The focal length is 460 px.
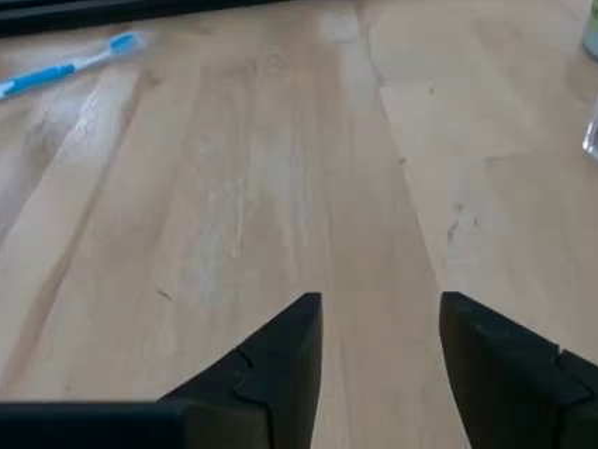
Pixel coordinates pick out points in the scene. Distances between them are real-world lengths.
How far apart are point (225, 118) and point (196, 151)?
0.04 metres

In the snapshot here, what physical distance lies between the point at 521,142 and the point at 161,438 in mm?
285

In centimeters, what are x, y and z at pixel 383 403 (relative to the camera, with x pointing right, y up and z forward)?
(3.3, -6.9, 17.2)

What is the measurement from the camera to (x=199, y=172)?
29.8cm

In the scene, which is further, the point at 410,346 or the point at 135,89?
the point at 135,89

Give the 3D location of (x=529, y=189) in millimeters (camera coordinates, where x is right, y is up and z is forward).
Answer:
(127, 19, 242)

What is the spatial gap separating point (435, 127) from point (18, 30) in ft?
1.56

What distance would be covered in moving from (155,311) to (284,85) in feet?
0.71

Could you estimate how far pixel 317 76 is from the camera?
14.51 inches

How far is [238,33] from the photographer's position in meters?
0.45

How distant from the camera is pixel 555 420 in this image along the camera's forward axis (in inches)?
2.25

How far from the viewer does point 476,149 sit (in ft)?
0.90

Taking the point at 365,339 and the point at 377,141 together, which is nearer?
the point at 365,339

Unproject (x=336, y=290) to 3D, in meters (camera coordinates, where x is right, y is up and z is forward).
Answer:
(0.018, -0.031, 0.215)

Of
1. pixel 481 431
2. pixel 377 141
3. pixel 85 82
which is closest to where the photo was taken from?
pixel 481 431

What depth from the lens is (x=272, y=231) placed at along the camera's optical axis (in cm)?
25.0

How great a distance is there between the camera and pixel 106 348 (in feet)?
0.70

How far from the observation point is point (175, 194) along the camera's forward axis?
0.936 ft

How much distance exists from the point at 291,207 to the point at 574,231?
148mm

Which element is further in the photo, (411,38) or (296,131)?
(411,38)

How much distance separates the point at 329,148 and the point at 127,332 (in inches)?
6.36

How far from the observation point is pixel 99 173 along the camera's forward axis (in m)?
0.31

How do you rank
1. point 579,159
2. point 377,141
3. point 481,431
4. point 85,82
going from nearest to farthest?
point 481,431 → point 579,159 → point 377,141 → point 85,82
